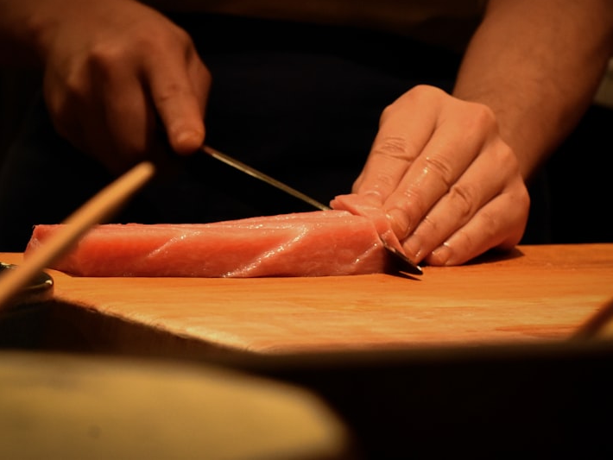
<question>Which would the camera see as farther away: the knife or the point at (7, 337)?</question>
<answer>The knife is more distant.</answer>
<question>What distance separates the red fish flesh from the camera?</question>
<answer>About 1.12 m from the camera.</answer>
<question>If I'm looking through this camera, how far away is the point at (249, 52)?</question>
<answer>1.42 m.</answer>
<question>Estimate the distance between the camera and the point at (571, 35).</question>
<answer>That's 1.41 m.</answer>
<question>What's the straight distance from the red fish flesh at (232, 248) over to the knife at (270, 180)?</question>
<answer>About 0.13 m, straight-line.</answer>
<question>From this vantage point, how far off is the point at (220, 22)?</question>
<answer>Looks like 1.43 m.</answer>
